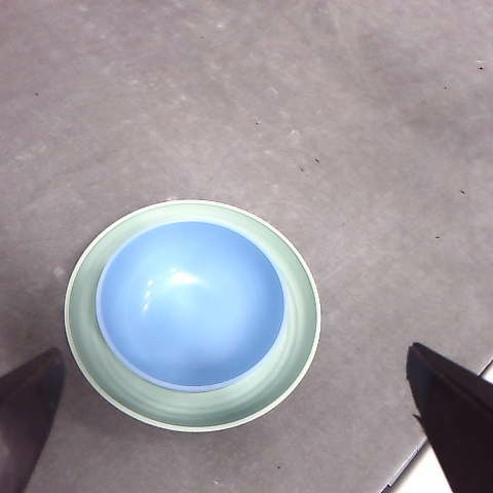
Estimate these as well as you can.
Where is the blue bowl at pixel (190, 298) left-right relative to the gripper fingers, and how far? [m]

0.041 left

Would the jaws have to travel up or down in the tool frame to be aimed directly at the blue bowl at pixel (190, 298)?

down

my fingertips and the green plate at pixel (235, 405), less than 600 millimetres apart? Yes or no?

yes

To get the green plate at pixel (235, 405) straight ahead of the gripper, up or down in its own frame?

down

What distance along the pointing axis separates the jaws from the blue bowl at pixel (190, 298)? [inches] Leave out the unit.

9.7

